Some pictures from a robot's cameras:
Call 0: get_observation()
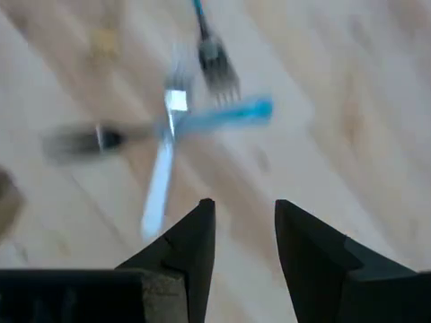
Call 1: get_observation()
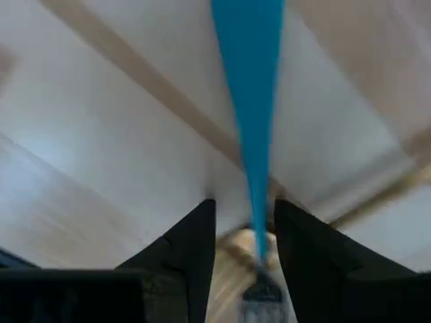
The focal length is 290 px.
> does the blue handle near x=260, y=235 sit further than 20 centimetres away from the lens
nope
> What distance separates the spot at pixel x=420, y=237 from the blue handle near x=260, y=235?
6.6 centimetres or so.
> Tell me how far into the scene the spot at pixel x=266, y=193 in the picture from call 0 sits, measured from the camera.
27.8 centimetres.
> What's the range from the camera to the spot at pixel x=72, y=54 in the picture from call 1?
The spot at pixel x=72, y=54 in the picture from call 1 sits about 8.0 centimetres away.
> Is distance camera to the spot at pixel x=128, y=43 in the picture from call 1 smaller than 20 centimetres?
yep
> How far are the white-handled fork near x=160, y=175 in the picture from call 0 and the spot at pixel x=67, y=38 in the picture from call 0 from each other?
Estimated: 15.1 centimetres.
